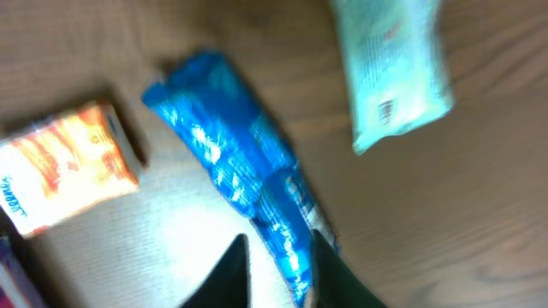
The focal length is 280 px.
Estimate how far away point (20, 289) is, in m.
0.186
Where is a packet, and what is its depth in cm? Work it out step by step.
Location: (71, 166)
Edge pixels: (43, 123), (81, 210)
Size in the image = √((81 - 43)² + (210 - 123)²) = 95 px
Actual size ≈ 5.6 cm
Distance = focal length × actual size / size in the image = 280 × 5.6 / 95 = 16.5 cm
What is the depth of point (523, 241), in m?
0.305
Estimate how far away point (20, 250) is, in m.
0.193
